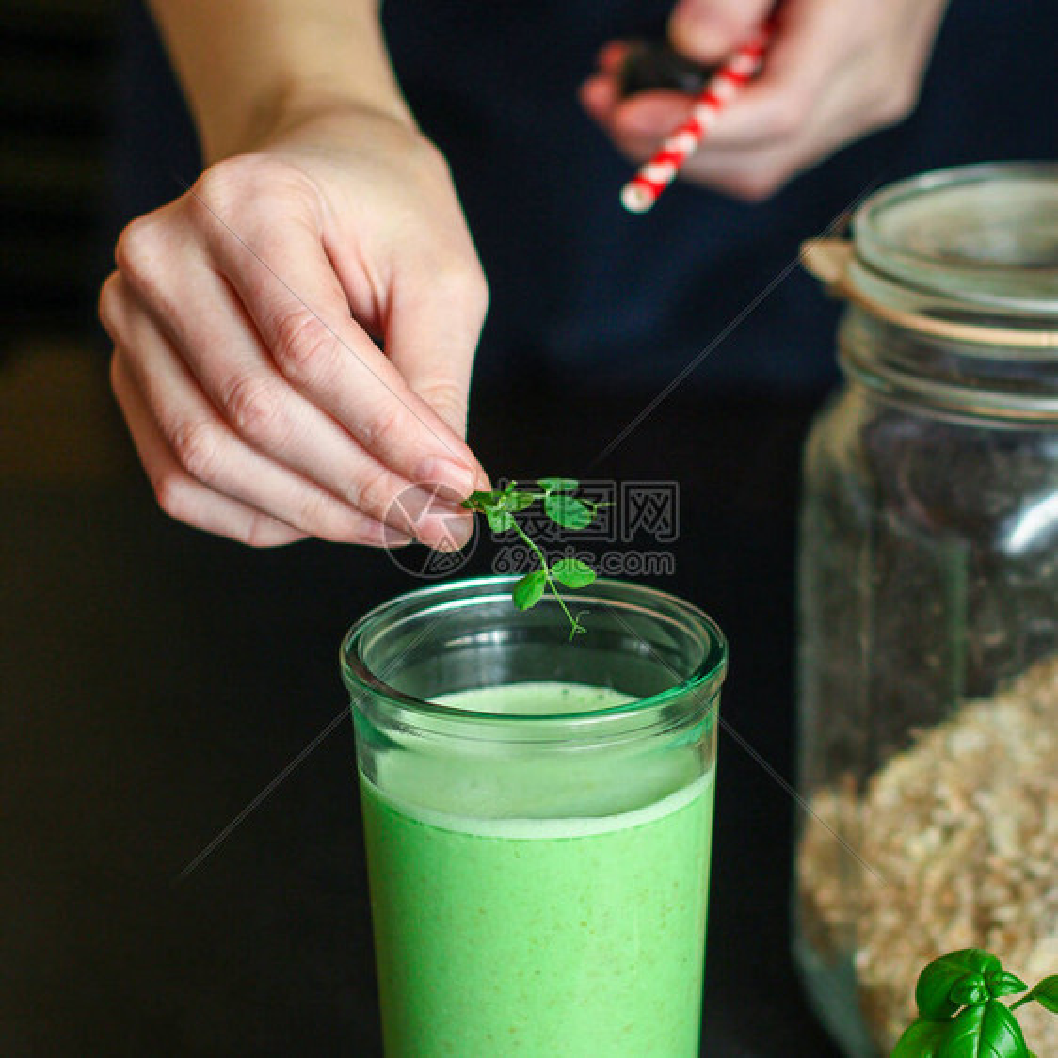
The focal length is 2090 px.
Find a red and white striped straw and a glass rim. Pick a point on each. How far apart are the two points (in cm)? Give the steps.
Red and white striped straw: pixel (695, 125), depth ≈ 55.1 cm
Glass rim: pixel (501, 590), depth ≈ 44.0 cm
Difference in the image plane ≈ 12.9 cm
Depth difference = 55.1 − 44.0 = 11.1 cm
Total distance = √(difference in the image plane² + depth difference²) = √(12.9² + 11.1²) = 17.0 cm
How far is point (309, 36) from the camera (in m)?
0.55
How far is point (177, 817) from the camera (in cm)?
56.5
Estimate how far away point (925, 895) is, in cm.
48.4
